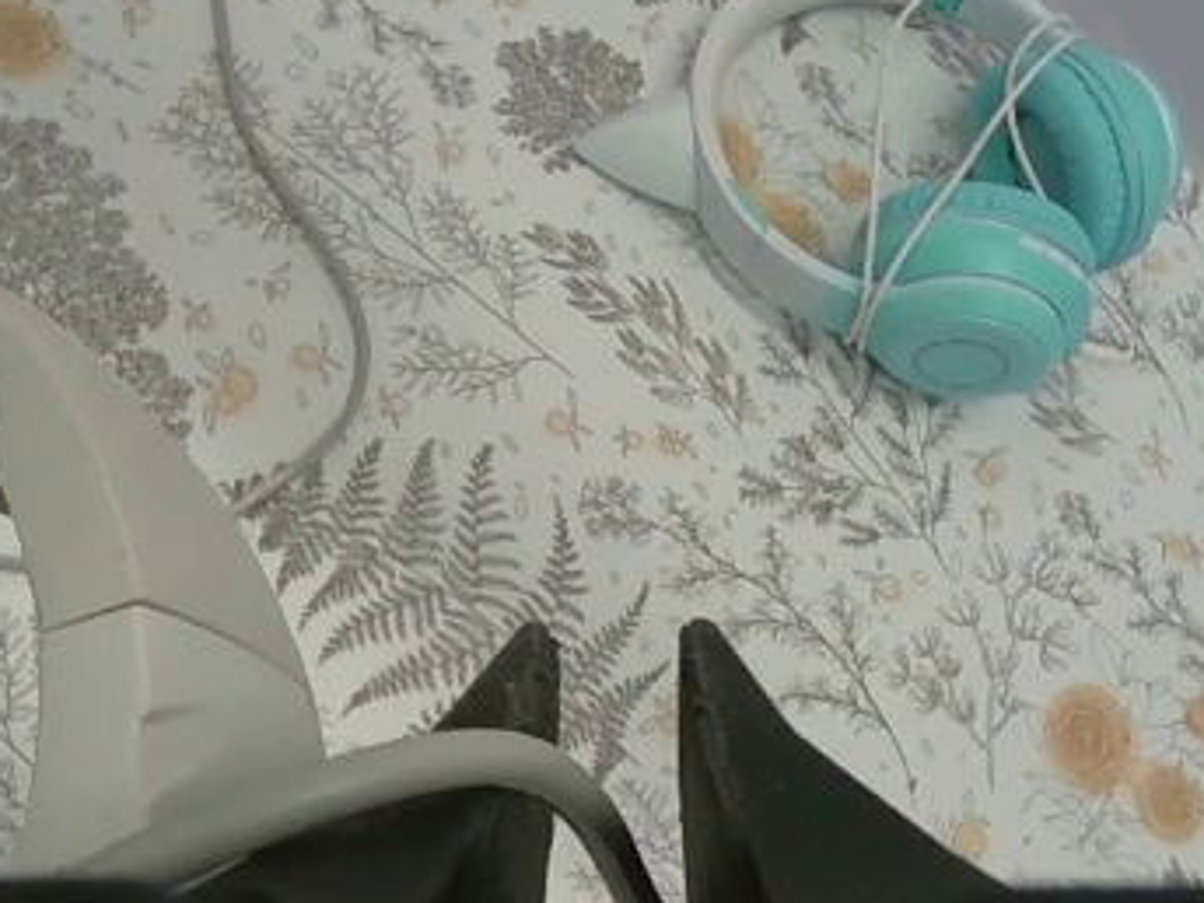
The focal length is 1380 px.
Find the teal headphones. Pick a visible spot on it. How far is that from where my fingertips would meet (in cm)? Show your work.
Where the fingertips would meet: at (615, 651), depth ~ 14.9 cm
Teal headphones: at (971, 292), depth ~ 46.3 cm
Forward = object depth - fingertip depth = 46.3 - 14.9 = 31.4 cm
Right of the fingertips ~ 11.7 cm
Down from the fingertips ~ -8.0 cm
Straight-line distance = sqrt(forward**2 + right**2 + down**2) = sqrt(31.4**2 + 11.7**2 + (-8.0)**2) = 34.5 cm
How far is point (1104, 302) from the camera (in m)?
0.57
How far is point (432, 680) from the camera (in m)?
0.45
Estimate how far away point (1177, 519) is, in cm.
55.3
